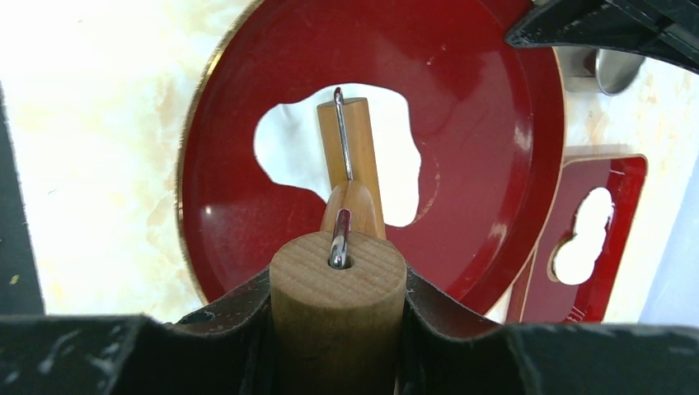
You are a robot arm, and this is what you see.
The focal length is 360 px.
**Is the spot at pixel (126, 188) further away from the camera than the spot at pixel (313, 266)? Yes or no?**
yes

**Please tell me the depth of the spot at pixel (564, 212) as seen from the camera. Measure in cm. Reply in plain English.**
Estimated at 37.4 cm.

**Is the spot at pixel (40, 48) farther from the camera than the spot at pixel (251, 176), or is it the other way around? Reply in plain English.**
The spot at pixel (251, 176) is farther.

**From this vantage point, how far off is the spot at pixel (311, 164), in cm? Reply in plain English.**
Looks like 22.7 cm.

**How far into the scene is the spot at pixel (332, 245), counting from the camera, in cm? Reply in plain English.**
9.5 cm, roughly.

